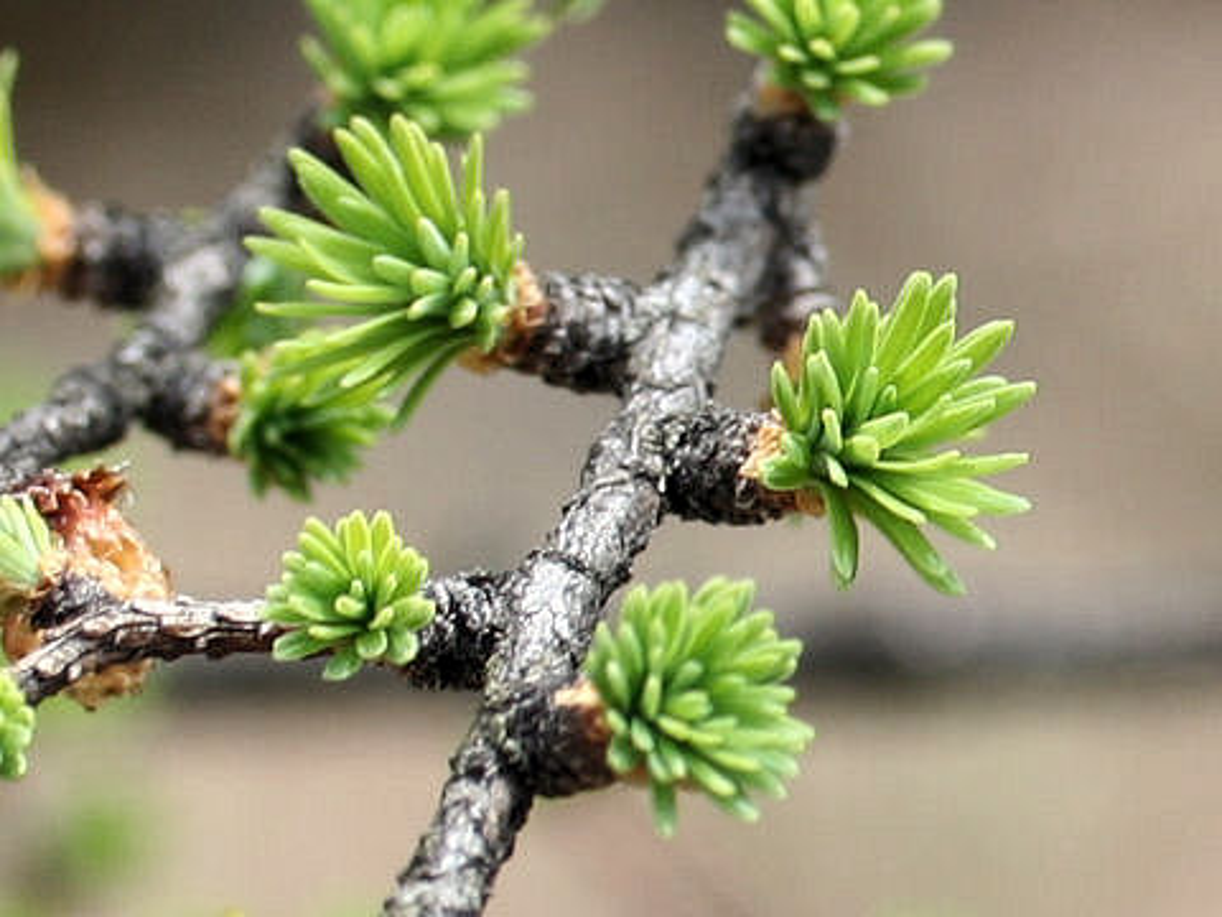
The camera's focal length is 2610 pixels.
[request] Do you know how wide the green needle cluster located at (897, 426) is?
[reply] I'd put it at 0.014 m.
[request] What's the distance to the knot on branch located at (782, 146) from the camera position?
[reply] I'd estimate 0.153 m.
